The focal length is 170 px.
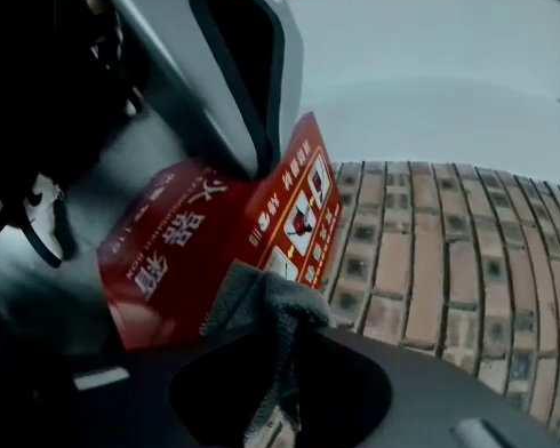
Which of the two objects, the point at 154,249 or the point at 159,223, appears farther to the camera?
the point at 159,223

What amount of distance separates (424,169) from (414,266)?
0.885ft

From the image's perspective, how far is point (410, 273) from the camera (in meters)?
0.225

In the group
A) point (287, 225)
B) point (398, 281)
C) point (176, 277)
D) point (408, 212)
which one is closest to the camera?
point (176, 277)

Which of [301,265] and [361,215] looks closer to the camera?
[301,265]

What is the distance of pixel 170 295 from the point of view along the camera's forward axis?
0.126 m

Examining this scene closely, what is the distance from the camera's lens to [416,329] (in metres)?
0.173

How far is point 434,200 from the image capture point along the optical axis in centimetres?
28.0

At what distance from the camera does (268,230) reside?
15.9 centimetres

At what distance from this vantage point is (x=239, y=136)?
2.30 inches

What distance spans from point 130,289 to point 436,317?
0.405 m

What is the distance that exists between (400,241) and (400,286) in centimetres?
8.3

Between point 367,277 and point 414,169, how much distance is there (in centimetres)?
30.9

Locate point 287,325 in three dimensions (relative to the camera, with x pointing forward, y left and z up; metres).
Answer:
(0.091, -0.004, -0.059)

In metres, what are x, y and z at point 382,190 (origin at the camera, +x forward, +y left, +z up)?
(0.355, -0.231, 0.080)

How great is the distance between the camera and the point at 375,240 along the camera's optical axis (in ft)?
0.948

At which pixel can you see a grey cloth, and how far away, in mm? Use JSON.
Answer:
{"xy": [268, 295], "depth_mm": 106}

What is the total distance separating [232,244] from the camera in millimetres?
127
